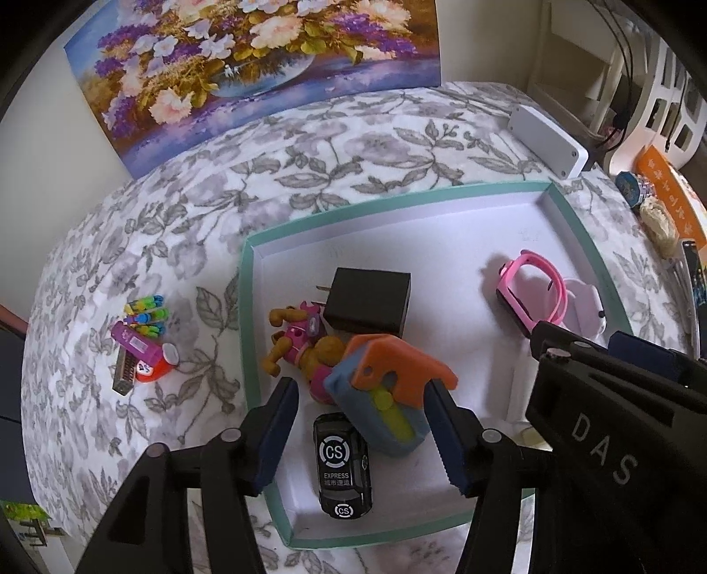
farther of the point at <230, 386> and the orange-and-blue toy @ <389, 384>	The point at <230, 386>
lens-to-black adapter @ <369, 301> distance	17 cm
camera depth of the teal-rimmed tray @ <397, 198>	20 cm
more distant: the point at <193, 418> or the point at <358, 450>	The point at <193, 418>
the black toy car @ <343, 463> observed depth	13 cm
which nearer the point at <446, 202> vs the point at <278, 477>	The point at <278, 477>
camera range to the point at <555, 167>	23 cm
the point at <435, 163> camera range	24 cm
